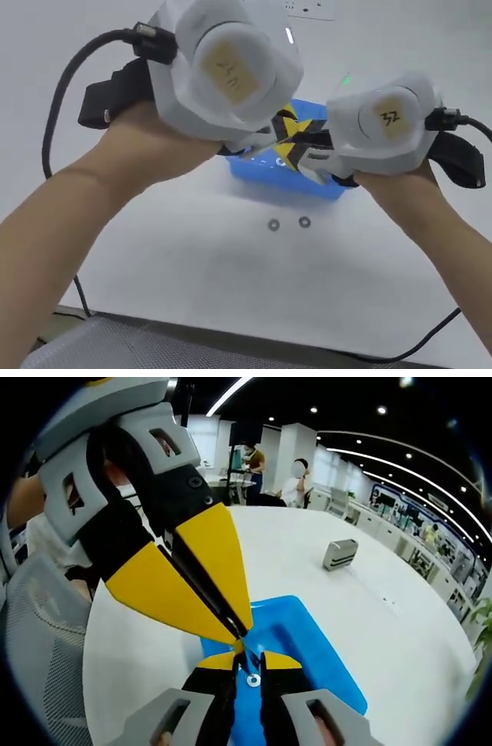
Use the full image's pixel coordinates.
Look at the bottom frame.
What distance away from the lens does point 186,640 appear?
184 millimetres

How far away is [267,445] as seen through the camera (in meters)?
3.508

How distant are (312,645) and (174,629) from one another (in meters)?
0.176

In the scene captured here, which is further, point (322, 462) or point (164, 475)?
point (322, 462)

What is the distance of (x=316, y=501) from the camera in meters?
2.729

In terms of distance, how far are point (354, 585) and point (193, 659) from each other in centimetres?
36.0

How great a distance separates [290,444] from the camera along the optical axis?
270.1cm

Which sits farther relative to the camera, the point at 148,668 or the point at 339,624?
the point at 339,624

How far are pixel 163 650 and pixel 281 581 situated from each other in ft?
0.769

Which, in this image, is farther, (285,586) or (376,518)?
(376,518)

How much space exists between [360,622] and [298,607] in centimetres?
15.6

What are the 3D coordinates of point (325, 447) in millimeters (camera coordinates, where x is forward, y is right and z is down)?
(3464, 2379, -3851)

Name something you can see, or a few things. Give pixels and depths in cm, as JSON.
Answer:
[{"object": "washer", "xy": [253, 679], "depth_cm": 15.2}]

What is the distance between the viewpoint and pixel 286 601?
19.2cm

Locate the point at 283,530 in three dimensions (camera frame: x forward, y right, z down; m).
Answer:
(0.528, 0.118, -0.141)

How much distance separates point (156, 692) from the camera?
0.392ft

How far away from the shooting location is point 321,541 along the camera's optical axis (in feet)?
1.632

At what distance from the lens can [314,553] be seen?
41.6 centimetres
